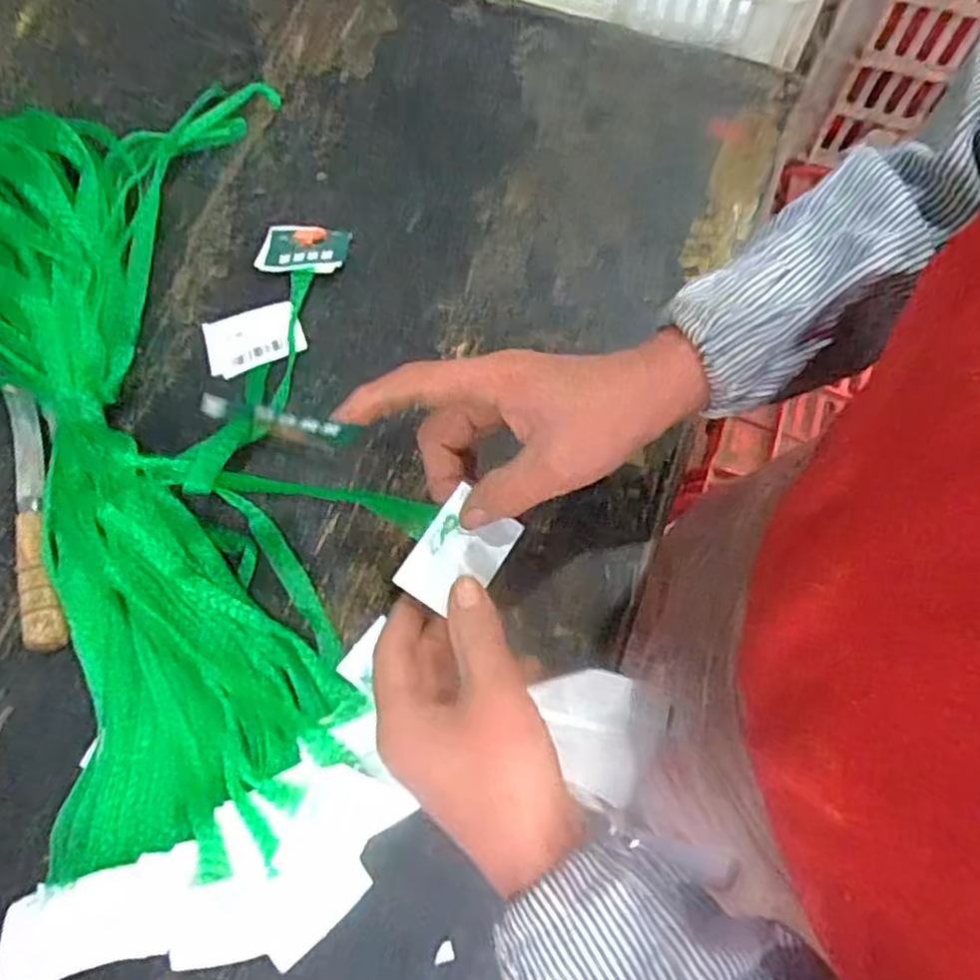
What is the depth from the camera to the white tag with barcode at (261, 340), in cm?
49.5
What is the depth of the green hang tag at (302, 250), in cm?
51.3
